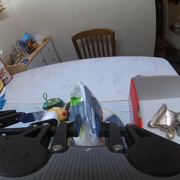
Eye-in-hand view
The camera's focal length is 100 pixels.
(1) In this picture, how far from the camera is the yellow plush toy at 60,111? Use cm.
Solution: 32.4 centimeters
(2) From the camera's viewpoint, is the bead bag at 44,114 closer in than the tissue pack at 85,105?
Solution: nope
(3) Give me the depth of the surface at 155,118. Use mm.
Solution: 262 millimeters
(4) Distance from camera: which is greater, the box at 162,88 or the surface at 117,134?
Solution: the box at 162,88
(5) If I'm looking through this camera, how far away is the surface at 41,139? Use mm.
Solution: 62 millimeters
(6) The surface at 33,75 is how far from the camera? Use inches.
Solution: 24.1 inches
